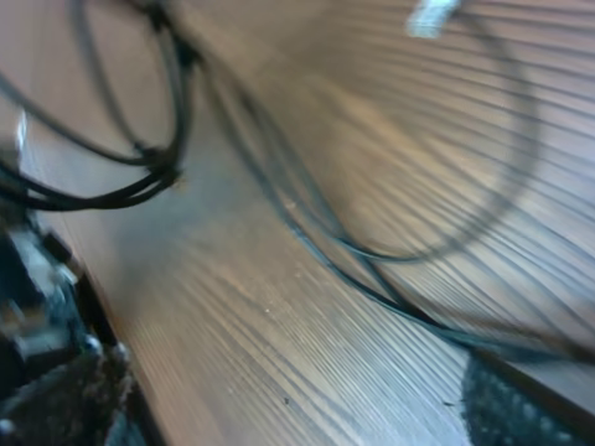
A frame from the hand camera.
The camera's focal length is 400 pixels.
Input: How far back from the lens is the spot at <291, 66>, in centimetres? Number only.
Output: 28.4
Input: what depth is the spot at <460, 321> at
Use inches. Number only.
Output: 7.9
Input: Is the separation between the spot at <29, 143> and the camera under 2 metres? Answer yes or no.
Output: Yes.
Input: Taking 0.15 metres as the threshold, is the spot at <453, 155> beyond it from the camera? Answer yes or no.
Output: Yes.
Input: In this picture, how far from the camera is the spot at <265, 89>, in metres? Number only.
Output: 0.303
